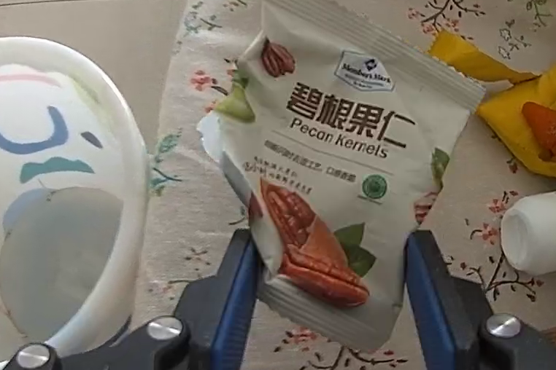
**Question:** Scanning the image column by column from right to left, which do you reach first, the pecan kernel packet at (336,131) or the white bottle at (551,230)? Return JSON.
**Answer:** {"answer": "the white bottle"}

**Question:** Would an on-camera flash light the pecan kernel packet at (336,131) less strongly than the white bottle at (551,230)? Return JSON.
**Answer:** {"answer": "no"}

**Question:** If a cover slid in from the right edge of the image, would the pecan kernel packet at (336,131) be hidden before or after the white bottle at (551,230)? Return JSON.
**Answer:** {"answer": "after"}

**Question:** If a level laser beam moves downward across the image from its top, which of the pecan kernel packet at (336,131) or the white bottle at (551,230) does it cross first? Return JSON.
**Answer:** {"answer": "the pecan kernel packet"}

